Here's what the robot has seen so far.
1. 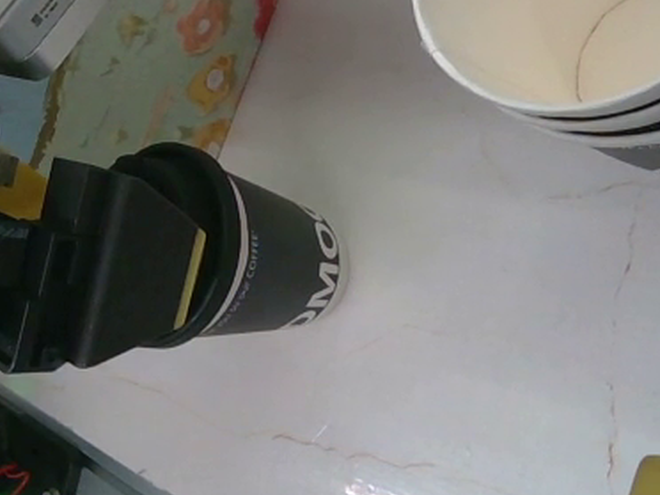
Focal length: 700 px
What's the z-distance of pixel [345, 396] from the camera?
36.1 cm

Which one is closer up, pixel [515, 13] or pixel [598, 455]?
Pixel [515, 13]

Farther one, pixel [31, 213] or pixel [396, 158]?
Pixel [396, 158]

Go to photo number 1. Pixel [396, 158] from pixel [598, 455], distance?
16.5 cm

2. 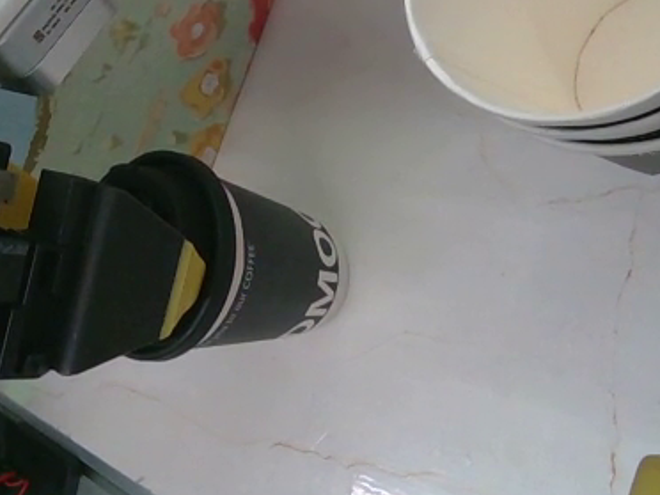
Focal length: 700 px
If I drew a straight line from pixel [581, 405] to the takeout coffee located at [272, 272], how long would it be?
13.7 cm

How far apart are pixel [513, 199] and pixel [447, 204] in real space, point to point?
3.2 cm

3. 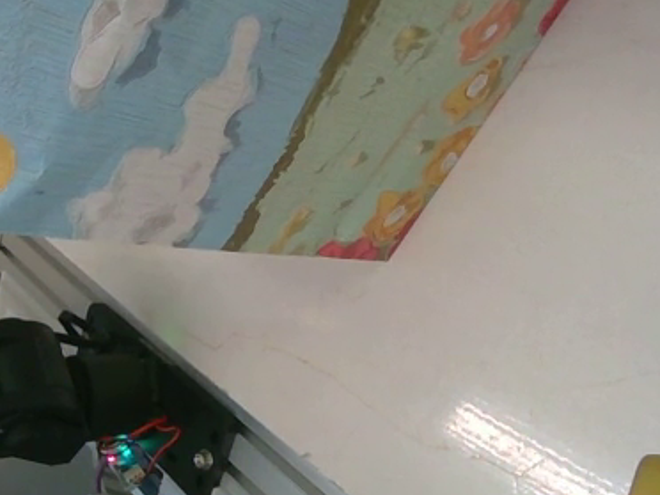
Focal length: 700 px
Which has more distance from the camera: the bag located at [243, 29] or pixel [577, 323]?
Pixel [577, 323]

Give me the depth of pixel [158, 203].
25.5 cm

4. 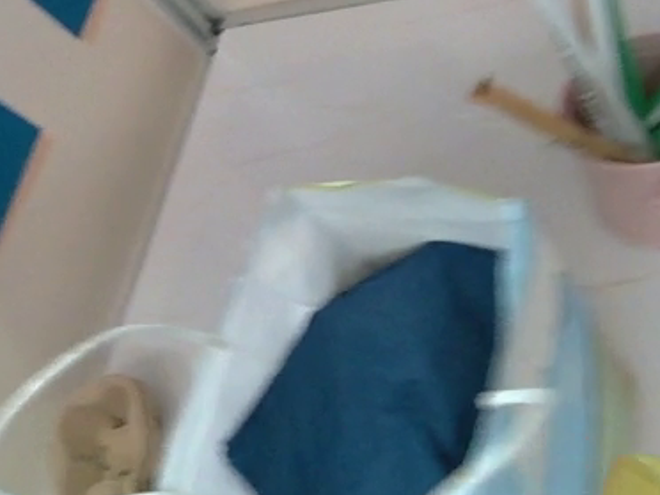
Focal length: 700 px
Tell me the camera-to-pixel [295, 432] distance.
32.6 cm

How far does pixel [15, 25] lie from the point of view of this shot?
64.5 cm

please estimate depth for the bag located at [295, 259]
33.1 cm

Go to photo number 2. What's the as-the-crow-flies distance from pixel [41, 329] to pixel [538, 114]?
15.1 cm

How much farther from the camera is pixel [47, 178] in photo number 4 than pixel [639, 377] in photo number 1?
39.8 cm

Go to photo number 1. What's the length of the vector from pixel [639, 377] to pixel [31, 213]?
23.5 cm

